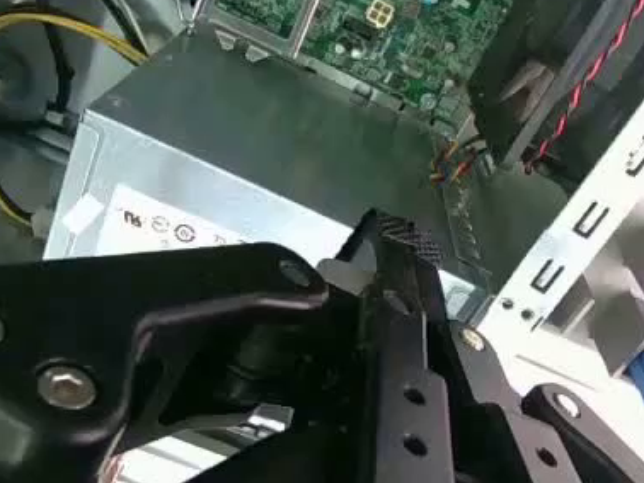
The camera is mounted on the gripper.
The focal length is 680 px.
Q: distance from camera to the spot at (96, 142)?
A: About 211 mm
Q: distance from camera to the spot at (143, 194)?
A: About 219 mm
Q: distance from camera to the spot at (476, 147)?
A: About 305 mm
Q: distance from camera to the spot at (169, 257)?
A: About 102 mm
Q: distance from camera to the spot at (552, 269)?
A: About 204 mm
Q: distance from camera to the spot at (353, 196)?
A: About 241 mm
